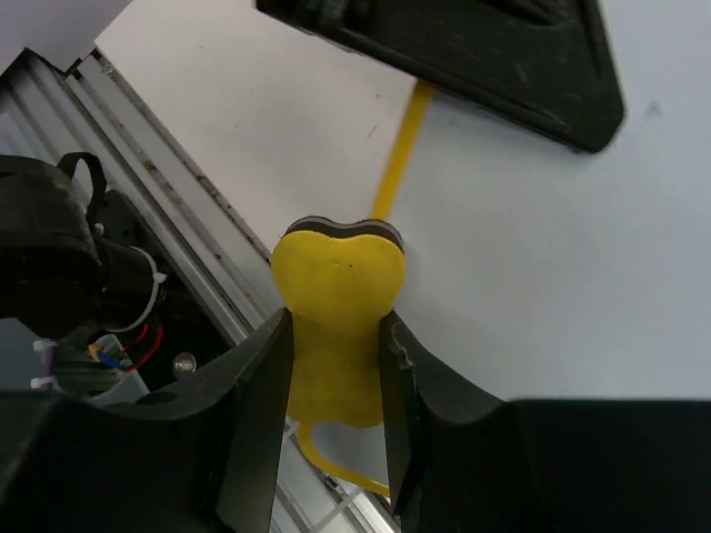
| distance from camera to the point at <538, 255> | 5.5 in |
| direct distance the point at <107, 356>–the point at <276, 416> | 10.5 in |
| farther from camera (the point at <349, 468> vs the point at <276, 416>) | the point at <349, 468> |
| camera range to the point at <371, 170> | 12.3 in |
